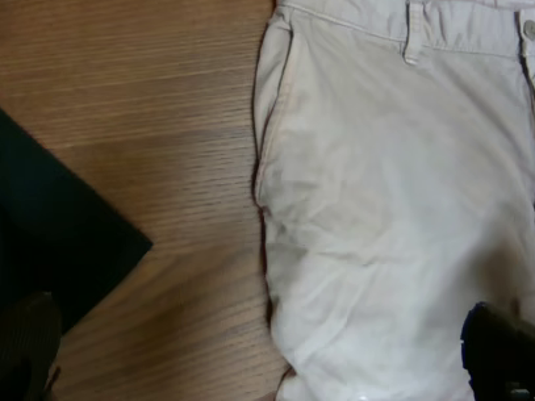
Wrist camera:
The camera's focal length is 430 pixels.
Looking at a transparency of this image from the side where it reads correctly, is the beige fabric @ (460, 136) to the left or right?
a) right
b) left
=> a)
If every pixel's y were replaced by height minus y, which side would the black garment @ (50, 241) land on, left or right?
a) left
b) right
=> a)
